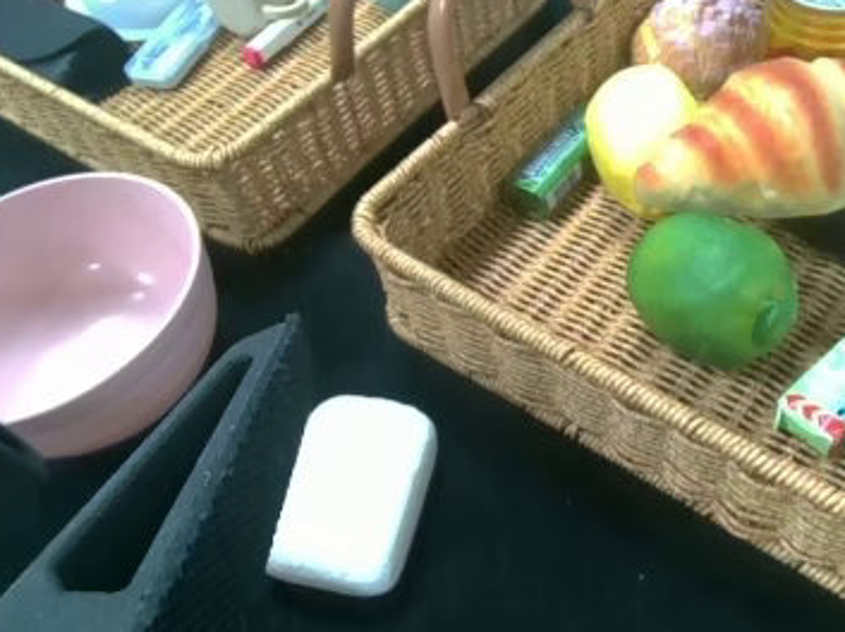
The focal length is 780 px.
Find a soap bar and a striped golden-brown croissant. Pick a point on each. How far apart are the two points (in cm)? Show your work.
Soap bar: at (362, 468), depth ~ 33.8 cm
Striped golden-brown croissant: at (815, 128), depth ~ 32.3 cm
Difference in the image plane ~ 23.9 cm
Depth difference = 33.8 - 32.3 = 1.5 cm
Straight-line distance = sqrt(difference in the image plane**2 + depth difference**2) = sqrt(23.9**2 + 1.5**2) = 23.9 cm
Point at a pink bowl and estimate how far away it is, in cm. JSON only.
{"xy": [49, 305], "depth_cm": 40.1}
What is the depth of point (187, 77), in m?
0.534
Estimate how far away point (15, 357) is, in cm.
38.8
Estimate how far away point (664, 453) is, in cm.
31.8
